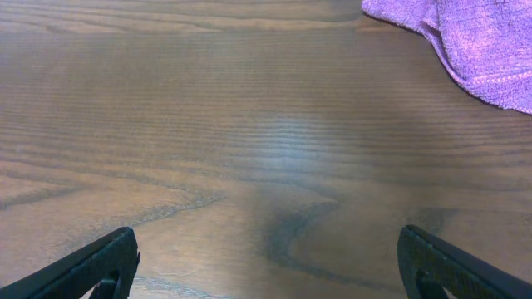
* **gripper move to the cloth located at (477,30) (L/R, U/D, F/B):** Right 16.1 centimetres, then up 6.9 centimetres, then forward 15.0 centimetres.
